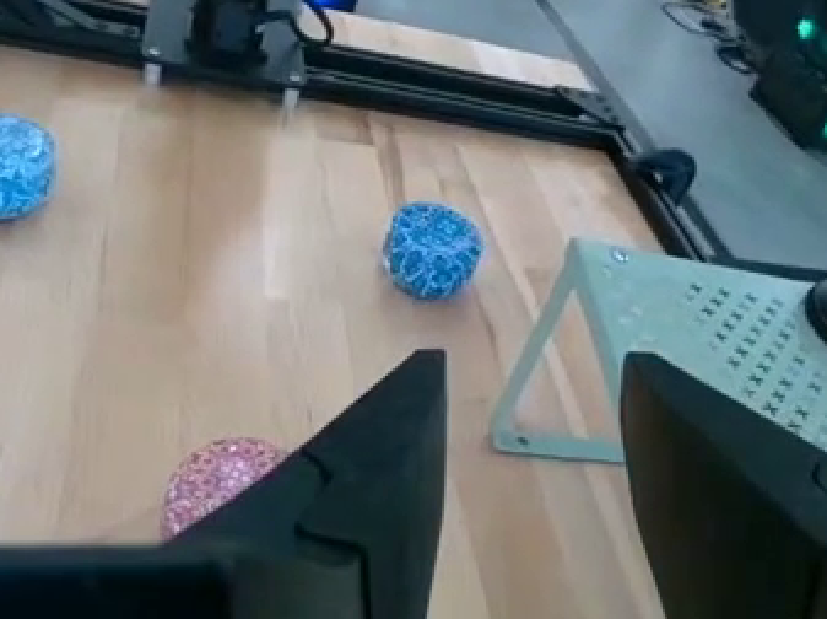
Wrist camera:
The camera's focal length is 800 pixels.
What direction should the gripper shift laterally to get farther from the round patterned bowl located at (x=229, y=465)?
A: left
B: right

B

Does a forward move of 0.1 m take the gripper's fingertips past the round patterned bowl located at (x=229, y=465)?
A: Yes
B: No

B

